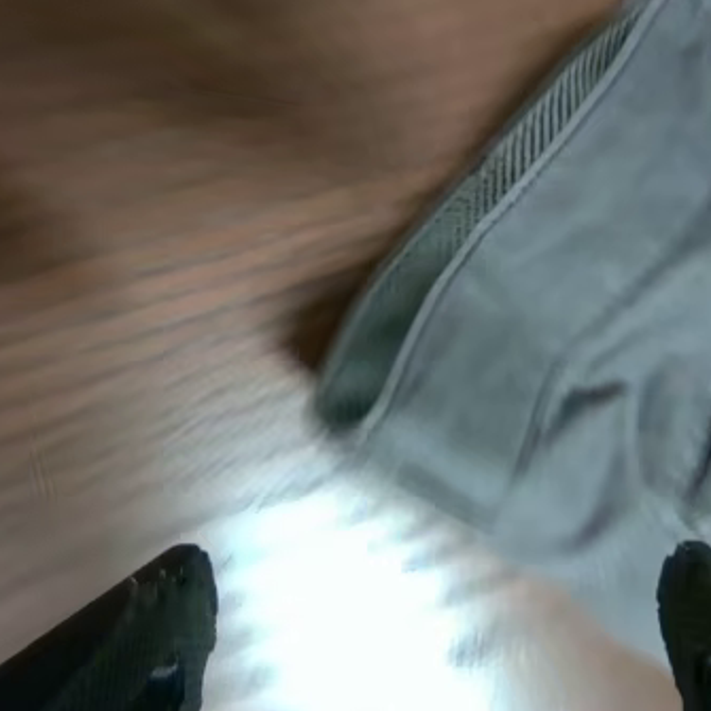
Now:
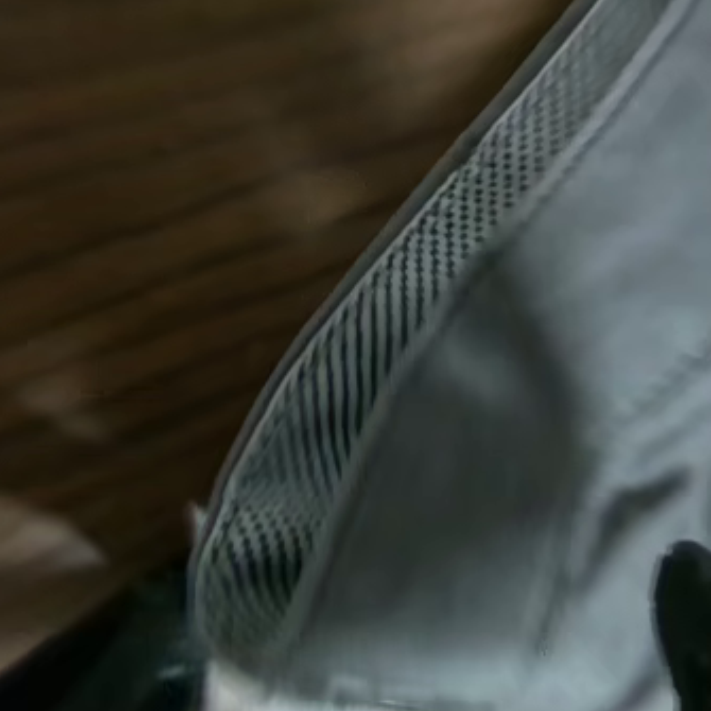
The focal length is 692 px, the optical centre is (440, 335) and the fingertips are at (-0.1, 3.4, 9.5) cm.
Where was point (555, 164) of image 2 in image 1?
[533, 175]
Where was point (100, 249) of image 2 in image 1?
[270, 208]
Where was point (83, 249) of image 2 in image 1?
[261, 208]
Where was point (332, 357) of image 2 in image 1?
[397, 284]
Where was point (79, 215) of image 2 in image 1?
[260, 188]
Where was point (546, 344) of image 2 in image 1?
[528, 290]
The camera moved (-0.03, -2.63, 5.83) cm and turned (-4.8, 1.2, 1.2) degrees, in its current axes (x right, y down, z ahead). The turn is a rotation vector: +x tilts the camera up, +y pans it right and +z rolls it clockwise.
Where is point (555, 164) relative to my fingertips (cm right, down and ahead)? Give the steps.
Same point in image 1: (533, 175)
Lens distortion: small
Without the rotation = (533, 175) rotated by (4.8, -1.2, -1.2) degrees = (516, 111)
Parallax in y = 111 - 164 = -53 px
Pixels from centre = 111 - 335 = -224 px
Depth = (focal length × move down - pixels from centre × move ahead) / parallax = (692 × (-2.63) - (-224) × 5.83) / (-53) = (-1819.96 - (-1305.92)) / (-53) = -514.04 / (-53) = 9.7 cm
Right of the camera = (x - centre x) × depth / focal length = (555 - 440) × 9.7 / 692 = 1.6 cm
Down from the camera = (y - centre y) × depth / focal length = (164 - 335) × 9.7 / 692 = -2.4 cm
From the fingertips = (right, down, depth) - fingertips = (1.6, -2.4, 9.7) - (-0.1, 3.4, 9.5) = (1.7, -5.8, 0.2) cm
Would closing now pinch that exact spot? no
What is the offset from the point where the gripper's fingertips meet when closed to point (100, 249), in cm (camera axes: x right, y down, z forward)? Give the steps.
Same point in image 1: (270, 208)
Lens distortion: small
Without the rotation = (270, 208) rotated by (4.8, -1.2, -1.2) degrees = (248, 150)
Parallax in x = 248 - 100 = 148 px
Pixels from centre = 248 - 440 = -192 px
Depth = (focal length × move right - pixels from centre × move ahead) / parallax = (692 × (-0.03) - (-192) × 5.83) / 148 = (-20.76 - (-1119.36)) / 148 = 1098.6 / 148 = 7.4 cm
Right of the camera = (x - centre x) × depth / focal length = (100 - 440) × 7.4 / 692 = -3.6 cm
Down from the camera = (y - centre y) × depth / focal length = (249 - 335) × 7.4 / 692 = -0.9 cm
From the fingertips = (right, down, depth) - fingertips = (-3.6, -0.9, 7.4) - (-0.1, 3.4, 9.5) = (-3.5, -4.3, -2.1) cm
Would closing now pinch that exact spot? no
